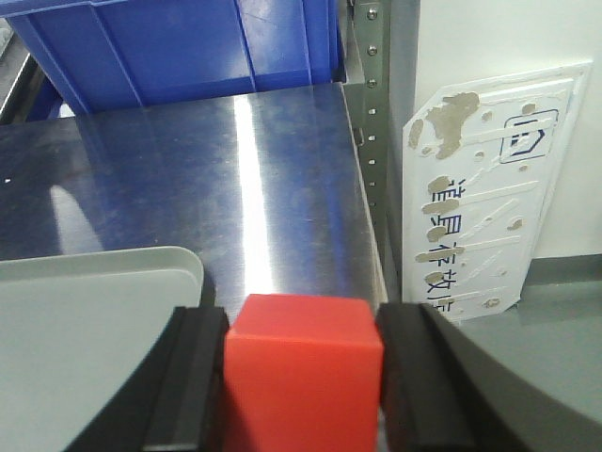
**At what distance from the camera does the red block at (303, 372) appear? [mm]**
about 97 millimeters

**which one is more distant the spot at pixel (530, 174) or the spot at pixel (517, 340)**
the spot at pixel (517, 340)

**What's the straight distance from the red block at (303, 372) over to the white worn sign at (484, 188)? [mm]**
about 878 millimeters

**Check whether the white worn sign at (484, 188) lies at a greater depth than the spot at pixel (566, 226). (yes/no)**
no

